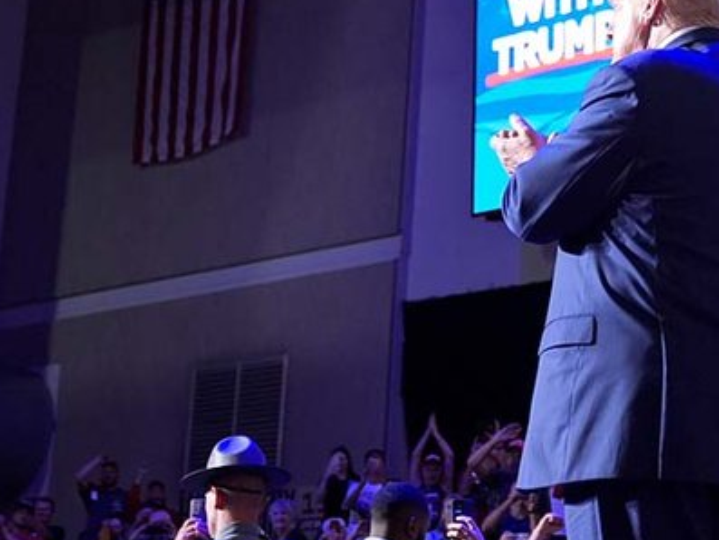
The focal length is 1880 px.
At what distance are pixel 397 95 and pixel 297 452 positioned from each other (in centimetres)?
277

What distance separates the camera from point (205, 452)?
587 inches

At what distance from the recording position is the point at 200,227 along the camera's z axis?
15554 mm

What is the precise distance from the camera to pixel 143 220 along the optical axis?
632 inches

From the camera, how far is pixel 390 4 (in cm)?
1438

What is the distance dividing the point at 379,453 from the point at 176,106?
5125mm

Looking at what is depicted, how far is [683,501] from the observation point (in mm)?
2351

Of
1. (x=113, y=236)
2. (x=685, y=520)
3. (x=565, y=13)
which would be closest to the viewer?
(x=685, y=520)

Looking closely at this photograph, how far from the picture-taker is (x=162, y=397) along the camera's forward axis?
15.4 meters

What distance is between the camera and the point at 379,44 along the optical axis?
1441 cm

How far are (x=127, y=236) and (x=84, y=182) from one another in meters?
0.82

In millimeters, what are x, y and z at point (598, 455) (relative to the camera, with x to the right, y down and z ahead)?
(298, 232, 2342)

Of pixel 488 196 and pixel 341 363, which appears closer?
pixel 488 196

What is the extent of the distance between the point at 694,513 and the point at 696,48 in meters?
0.65

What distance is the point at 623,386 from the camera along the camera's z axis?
2362 millimetres

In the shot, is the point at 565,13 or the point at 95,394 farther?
the point at 95,394

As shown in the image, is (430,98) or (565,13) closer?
(565,13)

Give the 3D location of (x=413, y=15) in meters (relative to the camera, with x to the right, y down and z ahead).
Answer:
(0.41, -1.92, 14.14)

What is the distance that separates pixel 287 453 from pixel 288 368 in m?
0.64

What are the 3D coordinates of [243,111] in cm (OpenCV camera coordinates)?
(-94, -129, 1540)

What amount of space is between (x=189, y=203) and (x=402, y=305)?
285 cm

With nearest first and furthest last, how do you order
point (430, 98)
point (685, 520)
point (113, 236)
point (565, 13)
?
point (685, 520) < point (565, 13) < point (430, 98) < point (113, 236)

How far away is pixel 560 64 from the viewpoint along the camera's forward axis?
36.0ft
